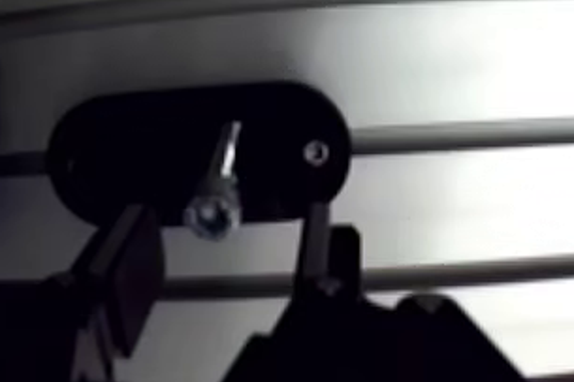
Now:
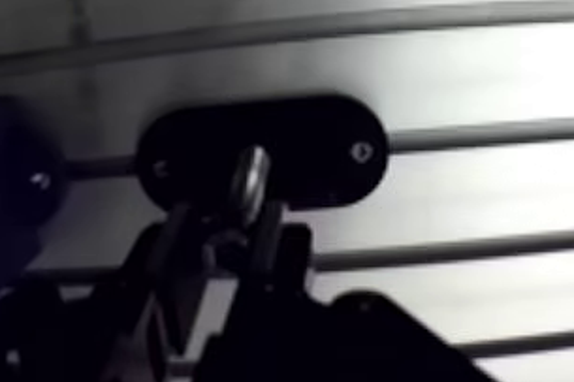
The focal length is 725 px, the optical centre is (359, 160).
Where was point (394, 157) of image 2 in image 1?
[356, 160]
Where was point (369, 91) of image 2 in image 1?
[328, 78]
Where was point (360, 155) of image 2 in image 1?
[315, 156]
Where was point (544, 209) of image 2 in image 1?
[537, 228]
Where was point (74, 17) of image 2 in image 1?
out of view
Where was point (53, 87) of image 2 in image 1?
out of view
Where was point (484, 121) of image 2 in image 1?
[465, 119]
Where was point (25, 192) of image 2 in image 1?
out of view
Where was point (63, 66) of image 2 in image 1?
out of view
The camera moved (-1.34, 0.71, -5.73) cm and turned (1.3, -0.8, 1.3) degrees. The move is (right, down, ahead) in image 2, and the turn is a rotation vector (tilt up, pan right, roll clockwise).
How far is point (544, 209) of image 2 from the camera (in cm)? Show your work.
In image 1: (537, 228)
Lens distortion: small
With the camera's turn undone = (537, 228) rotated by (-1.3, 0.8, -1.3) degrees = (550, 241)
Shift in y = 241 − 209 = 32 px
Pixels from centre = 241 − 160 = 81 px
Depth = (focal length × move down − pixels from centre × move ahead) / shift = (725 × 0.71 − 81 × (-5.73)) / 32 = (514.75 − (-464.13)) / 32 = 978.88 / 32 = 30.6 cm
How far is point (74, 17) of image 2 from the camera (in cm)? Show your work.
In image 1: out of view, so can't triangulate
Depth ≈ 28.4 cm
